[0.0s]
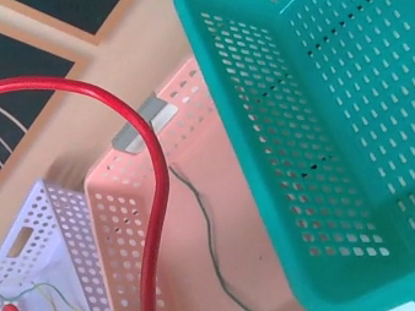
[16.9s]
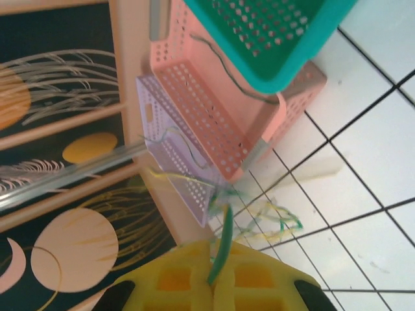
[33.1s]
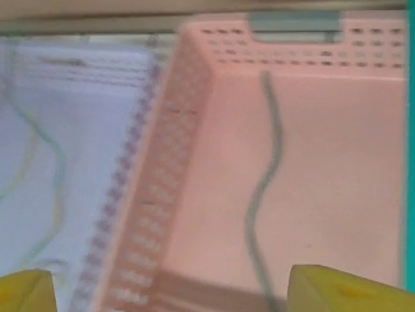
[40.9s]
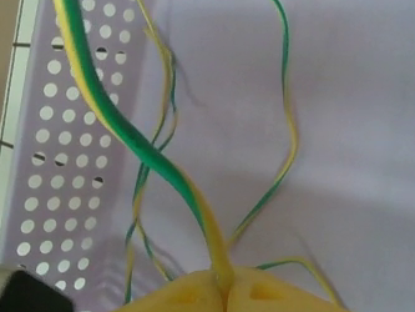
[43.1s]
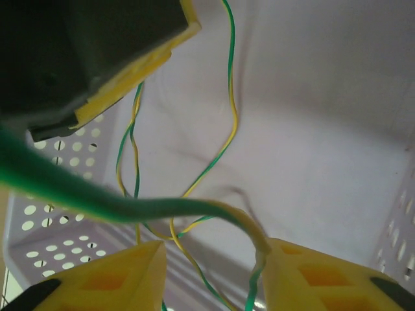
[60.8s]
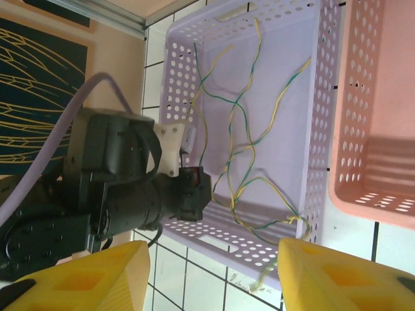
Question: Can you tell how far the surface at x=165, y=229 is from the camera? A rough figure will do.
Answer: 40 cm

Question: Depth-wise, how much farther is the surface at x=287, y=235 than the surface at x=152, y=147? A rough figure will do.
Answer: 10 cm

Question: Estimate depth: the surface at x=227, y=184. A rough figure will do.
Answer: 42 cm

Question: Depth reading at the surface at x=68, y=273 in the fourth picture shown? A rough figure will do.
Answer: 35 cm

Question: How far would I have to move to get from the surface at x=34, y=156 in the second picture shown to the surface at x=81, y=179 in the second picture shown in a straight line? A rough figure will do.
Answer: 19 cm

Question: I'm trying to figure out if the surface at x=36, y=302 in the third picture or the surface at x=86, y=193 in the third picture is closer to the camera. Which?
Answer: the surface at x=36, y=302 in the third picture

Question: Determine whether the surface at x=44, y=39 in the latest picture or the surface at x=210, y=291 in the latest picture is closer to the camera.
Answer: the surface at x=210, y=291 in the latest picture

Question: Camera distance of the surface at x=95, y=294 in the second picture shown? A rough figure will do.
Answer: 77 cm

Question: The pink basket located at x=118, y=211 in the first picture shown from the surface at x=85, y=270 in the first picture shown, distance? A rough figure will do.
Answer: 8 cm

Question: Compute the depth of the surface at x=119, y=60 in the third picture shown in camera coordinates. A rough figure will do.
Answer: 49 cm

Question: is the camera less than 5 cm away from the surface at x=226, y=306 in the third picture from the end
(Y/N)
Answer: N

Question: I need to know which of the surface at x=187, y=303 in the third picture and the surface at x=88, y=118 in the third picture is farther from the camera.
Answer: the surface at x=88, y=118 in the third picture

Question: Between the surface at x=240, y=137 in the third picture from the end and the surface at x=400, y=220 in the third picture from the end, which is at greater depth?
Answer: the surface at x=240, y=137 in the third picture from the end

